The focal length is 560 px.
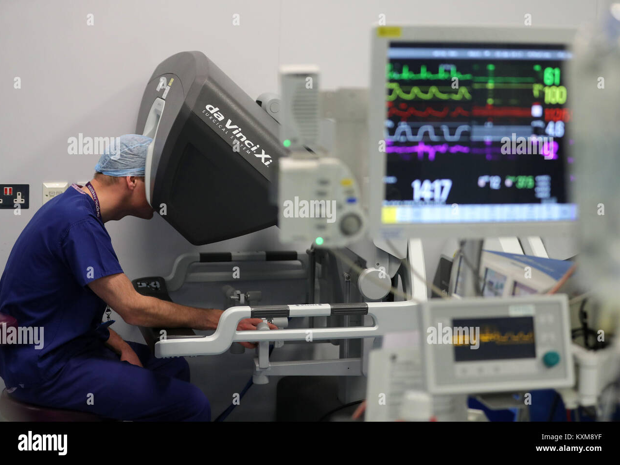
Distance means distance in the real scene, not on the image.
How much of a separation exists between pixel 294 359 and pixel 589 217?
1950 millimetres

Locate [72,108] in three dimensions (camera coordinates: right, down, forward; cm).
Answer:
(-99, -52, 234)

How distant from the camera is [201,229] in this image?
6.52 feet

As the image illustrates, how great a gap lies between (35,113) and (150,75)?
50cm

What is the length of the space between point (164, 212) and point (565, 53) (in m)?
1.38

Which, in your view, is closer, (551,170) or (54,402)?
(551,170)

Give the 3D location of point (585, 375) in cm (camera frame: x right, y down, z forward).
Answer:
(47, 24, 95)

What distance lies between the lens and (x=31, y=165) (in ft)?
7.69

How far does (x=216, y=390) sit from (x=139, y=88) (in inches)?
54.6

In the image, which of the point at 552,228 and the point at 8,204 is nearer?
the point at 552,228

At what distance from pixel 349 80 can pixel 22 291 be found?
5.22 ft

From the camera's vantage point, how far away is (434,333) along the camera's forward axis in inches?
35.6

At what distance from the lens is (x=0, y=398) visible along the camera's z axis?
5.54ft

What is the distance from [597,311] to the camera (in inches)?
39.0

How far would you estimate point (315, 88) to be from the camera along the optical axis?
0.91 metres

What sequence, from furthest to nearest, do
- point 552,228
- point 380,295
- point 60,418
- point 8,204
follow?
point 8,204
point 380,295
point 60,418
point 552,228

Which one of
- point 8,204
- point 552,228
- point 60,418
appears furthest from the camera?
point 8,204

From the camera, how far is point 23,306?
177 centimetres

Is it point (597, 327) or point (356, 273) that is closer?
point (597, 327)

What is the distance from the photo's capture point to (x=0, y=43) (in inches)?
89.9

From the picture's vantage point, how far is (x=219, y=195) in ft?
6.35

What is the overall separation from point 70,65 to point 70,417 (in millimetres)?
1443

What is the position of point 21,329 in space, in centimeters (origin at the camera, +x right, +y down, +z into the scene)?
(-90, 30, 174)
